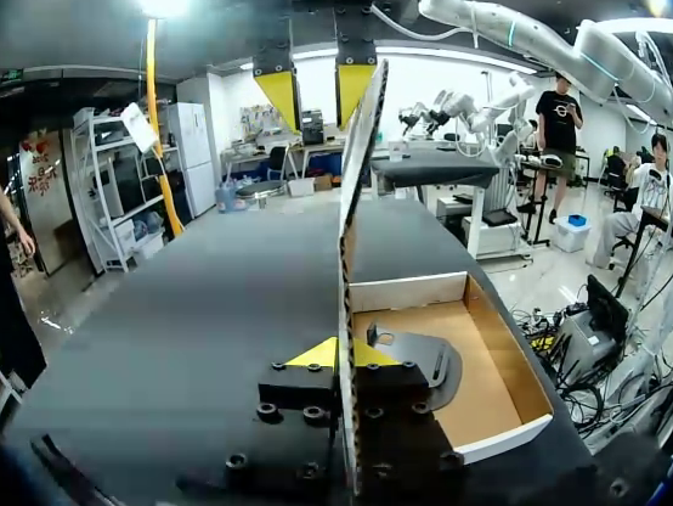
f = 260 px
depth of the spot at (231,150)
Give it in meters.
4.297 meters.
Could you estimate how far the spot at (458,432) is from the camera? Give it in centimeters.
It's roughly 14.1 centimeters from the lens.
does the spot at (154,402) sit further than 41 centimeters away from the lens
No.
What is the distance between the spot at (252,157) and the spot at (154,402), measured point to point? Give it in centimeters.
That's roughly 466.2 centimeters.
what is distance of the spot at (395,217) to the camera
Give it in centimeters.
About 55.5 centimeters.
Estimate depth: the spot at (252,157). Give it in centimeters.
Estimated at 423.4 centimeters.
